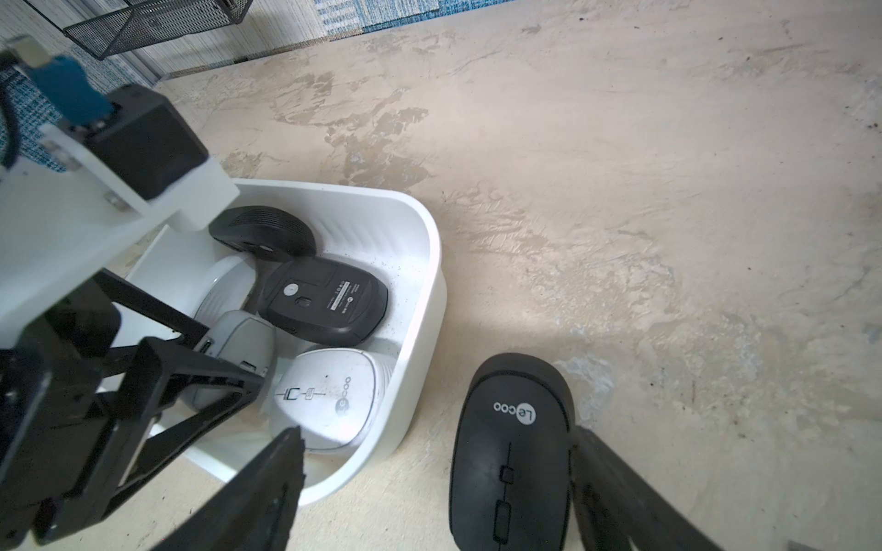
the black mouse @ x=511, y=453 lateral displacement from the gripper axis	Right: 3.6 centimeters.
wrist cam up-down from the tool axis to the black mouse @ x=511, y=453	Down: 5.2 centimeters.
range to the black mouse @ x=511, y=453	15.0 centimeters.
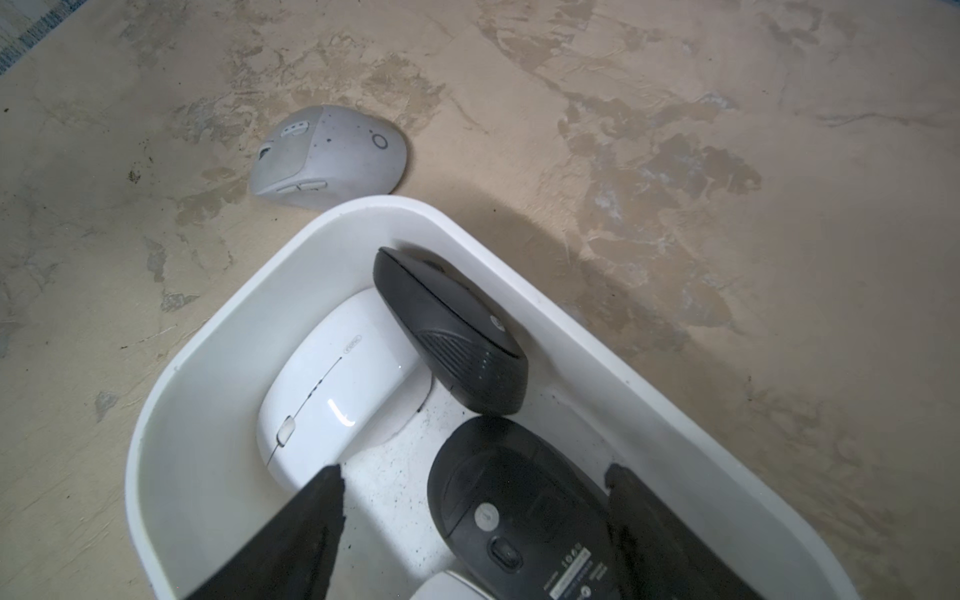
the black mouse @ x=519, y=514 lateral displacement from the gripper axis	Right: 1.8 centimeters.
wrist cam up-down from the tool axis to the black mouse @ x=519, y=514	Down: 5.0 centimeters.
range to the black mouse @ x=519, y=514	14.0 centimeters.
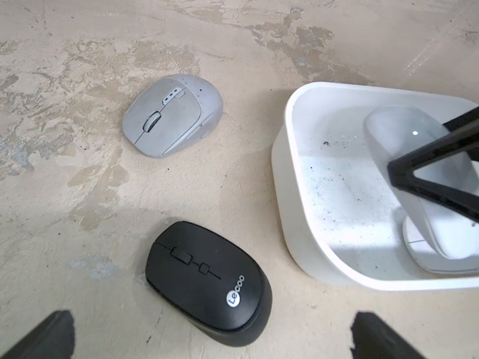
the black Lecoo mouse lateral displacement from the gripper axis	Left: 0.7 centimeters.
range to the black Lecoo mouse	19.7 centimeters.
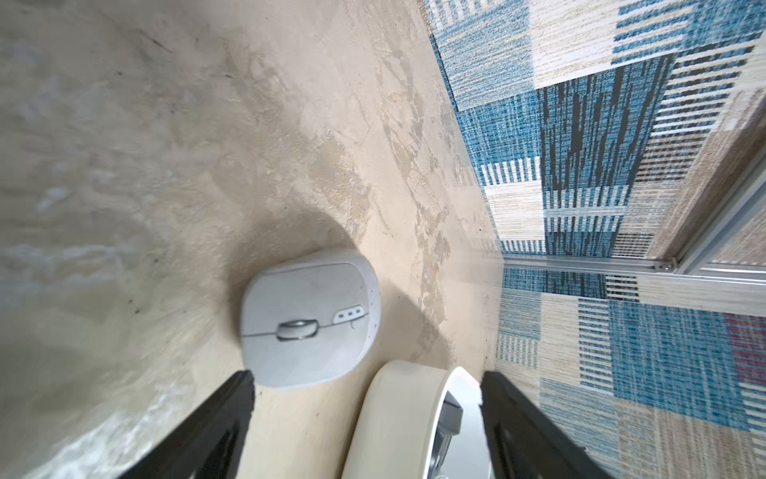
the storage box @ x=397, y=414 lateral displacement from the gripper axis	Right: 1.9 centimeters.
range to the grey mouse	12.5 centimeters.
